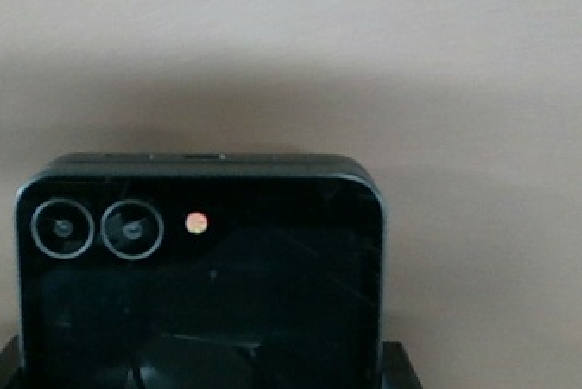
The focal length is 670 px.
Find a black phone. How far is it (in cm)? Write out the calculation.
Position in the image: (202, 289)
Edges: (21, 336), (379, 336)
Apparent size = 379 − 21 = 358 px
Physical size ≈ 6.9 cm
Distance from the camera = focal length × physical size ÷ apparent size = 670 × 6.9 ÷ 358 = 12.9 cm
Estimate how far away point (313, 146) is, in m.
0.171
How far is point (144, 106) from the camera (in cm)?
17.0
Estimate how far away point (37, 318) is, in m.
0.129
